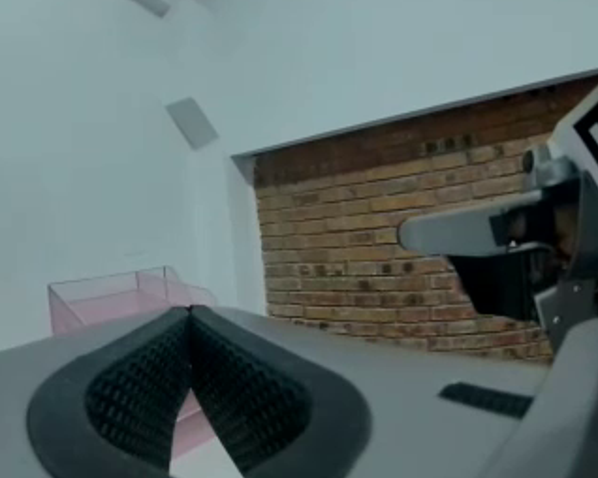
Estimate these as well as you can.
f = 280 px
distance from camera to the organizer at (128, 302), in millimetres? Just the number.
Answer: 615
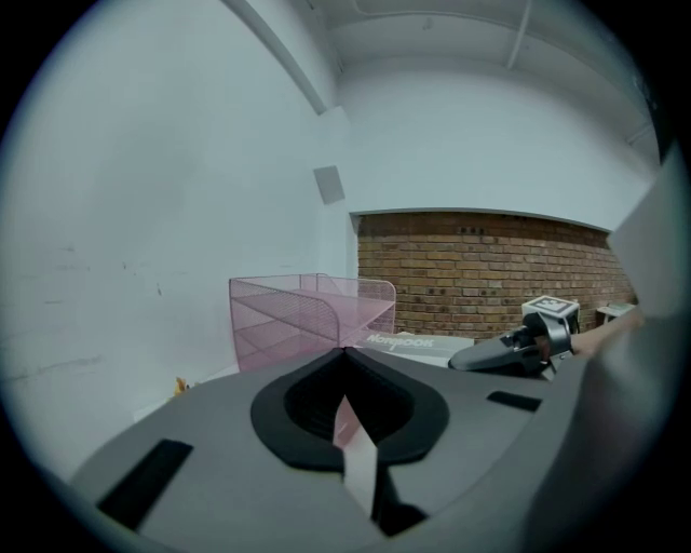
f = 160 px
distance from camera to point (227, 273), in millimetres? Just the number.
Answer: 413
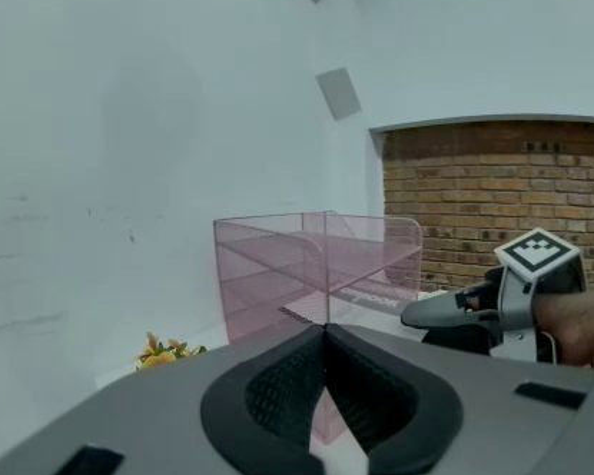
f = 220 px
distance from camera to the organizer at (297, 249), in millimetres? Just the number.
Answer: 206
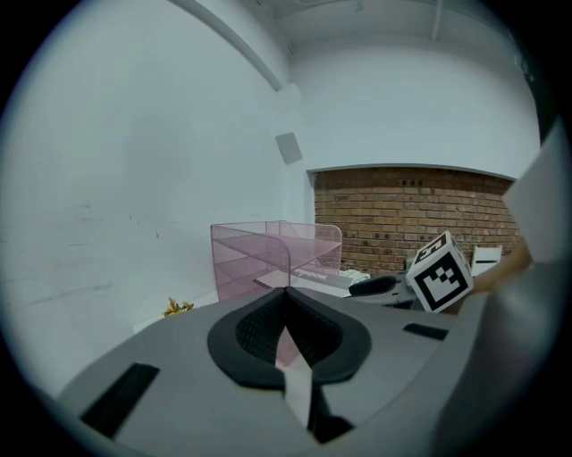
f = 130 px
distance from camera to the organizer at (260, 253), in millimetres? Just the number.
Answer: 221
